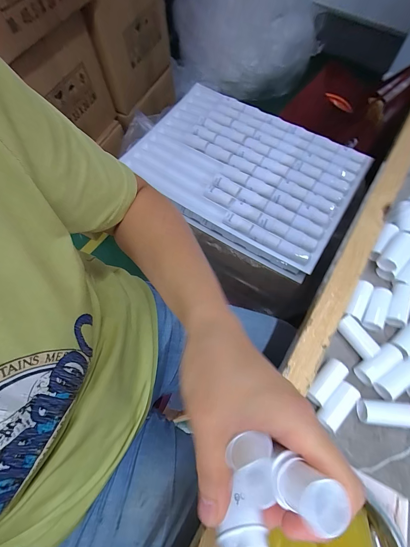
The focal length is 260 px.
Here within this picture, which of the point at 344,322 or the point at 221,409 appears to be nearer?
the point at 221,409

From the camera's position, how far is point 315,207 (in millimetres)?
499

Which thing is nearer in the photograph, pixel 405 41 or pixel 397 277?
pixel 397 277

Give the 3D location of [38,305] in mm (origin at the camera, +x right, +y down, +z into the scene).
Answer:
(-119, 23, 188)

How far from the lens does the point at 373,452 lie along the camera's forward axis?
25.4 centimetres

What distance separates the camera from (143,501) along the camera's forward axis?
31.9 cm

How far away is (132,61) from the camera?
84.3 cm

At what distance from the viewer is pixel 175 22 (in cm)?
141.1

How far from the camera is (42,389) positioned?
0.202 metres

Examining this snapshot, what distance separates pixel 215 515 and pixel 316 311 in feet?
0.672

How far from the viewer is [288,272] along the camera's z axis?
52.4 cm

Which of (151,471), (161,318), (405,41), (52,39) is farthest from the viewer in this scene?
(405,41)

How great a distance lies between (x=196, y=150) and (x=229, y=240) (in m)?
0.210

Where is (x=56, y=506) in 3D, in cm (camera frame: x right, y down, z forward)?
(-15.2, 23.9, 27.0)

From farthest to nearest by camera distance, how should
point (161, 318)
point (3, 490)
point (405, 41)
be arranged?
point (405, 41) → point (161, 318) → point (3, 490)

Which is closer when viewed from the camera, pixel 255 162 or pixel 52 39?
pixel 255 162

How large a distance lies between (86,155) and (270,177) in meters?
0.385

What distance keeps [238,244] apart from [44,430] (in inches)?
16.98

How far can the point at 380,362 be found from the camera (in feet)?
0.889

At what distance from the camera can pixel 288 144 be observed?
55.6 centimetres

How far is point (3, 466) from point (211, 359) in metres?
0.173

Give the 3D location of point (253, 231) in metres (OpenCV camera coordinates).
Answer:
(0.092, -0.080, 0.498)

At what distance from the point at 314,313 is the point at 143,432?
28.7 cm
